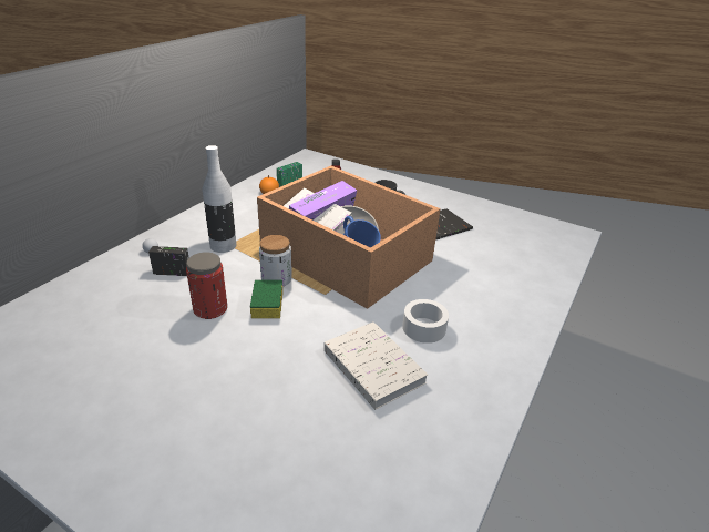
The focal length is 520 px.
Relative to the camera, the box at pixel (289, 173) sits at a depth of one hundred eighty-four centimetres.
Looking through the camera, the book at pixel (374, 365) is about one hundred eleven centimetres away.
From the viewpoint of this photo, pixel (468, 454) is ninety-seven centimetres away.
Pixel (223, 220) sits one hundred forty-four centimetres from the camera.
